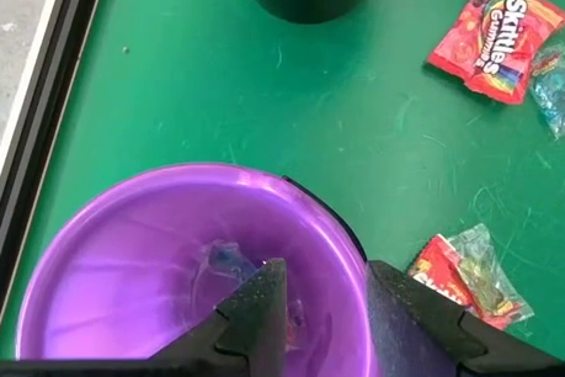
<question>Would light from a torch held at the red pack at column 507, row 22 have to travel right or left across the picture to reach the purple cup at column 113, row 301?
A: left
B: right</question>
<answer>A</answer>
<question>If this photo were flipped vertically, which side of the red pack would the purple cup at column 113, row 301 appear on, right or left?
A: right
B: left</question>
<answer>B</answer>
<question>A scanner reads this picture one horizontal line at a time, beginning with the top line. Which of the purple cup at column 113, row 301 or the red pack does it reach first?
A: the purple cup
B: the red pack</question>
<answer>B</answer>
